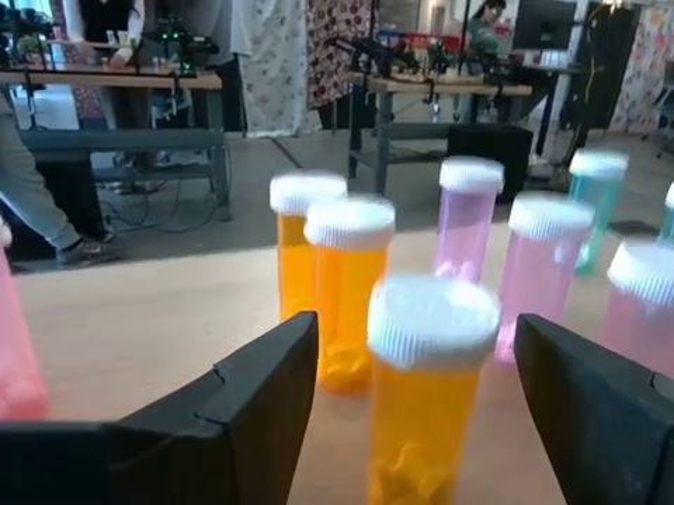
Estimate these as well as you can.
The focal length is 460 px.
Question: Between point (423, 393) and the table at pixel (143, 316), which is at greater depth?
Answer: The table at pixel (143, 316).

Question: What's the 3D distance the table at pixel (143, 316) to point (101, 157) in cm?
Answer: 274 centimeters.

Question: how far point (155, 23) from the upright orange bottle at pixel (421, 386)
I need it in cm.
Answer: 330 centimeters.

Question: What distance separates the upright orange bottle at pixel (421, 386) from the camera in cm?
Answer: 8 centimeters.

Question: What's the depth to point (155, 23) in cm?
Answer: 285 centimeters.

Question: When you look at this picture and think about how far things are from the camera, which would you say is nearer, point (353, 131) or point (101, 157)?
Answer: Point (101, 157).

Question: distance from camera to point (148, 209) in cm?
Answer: 283 centimeters.

